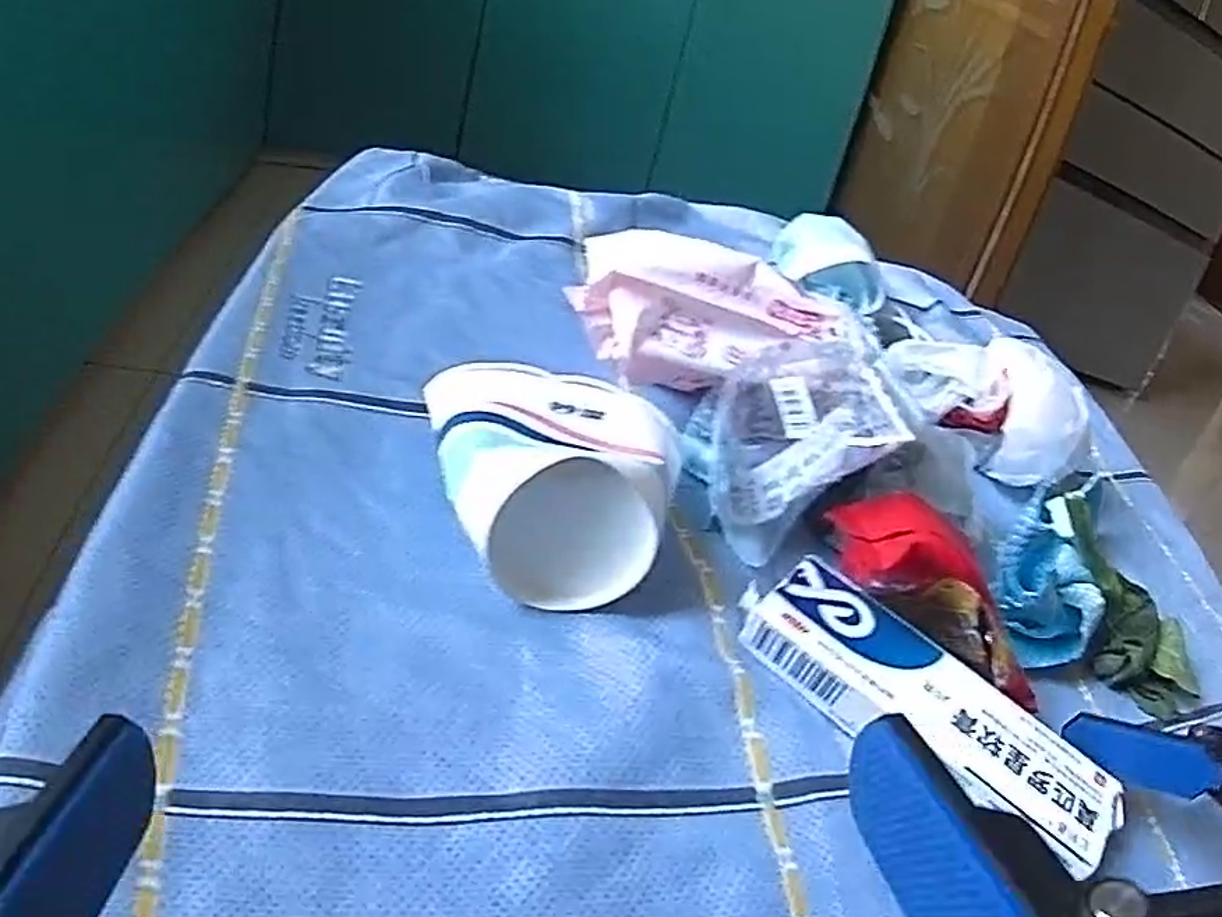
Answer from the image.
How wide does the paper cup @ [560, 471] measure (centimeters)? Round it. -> 7 cm
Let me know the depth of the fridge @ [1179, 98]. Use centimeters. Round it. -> 135 cm
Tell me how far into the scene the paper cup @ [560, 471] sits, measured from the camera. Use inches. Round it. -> 9 in
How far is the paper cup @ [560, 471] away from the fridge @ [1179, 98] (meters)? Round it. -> 2.11 m
